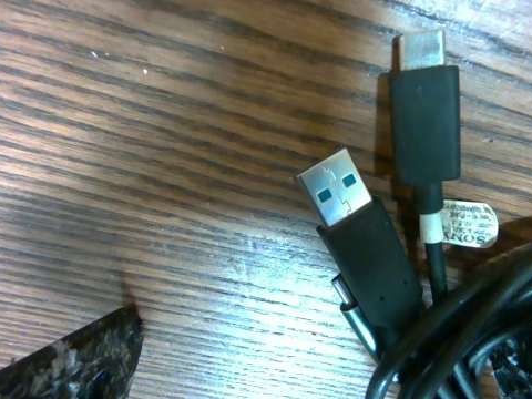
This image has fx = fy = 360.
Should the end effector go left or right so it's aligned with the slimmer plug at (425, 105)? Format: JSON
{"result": "right"}

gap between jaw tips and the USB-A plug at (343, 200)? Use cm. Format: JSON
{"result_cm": 3.9}

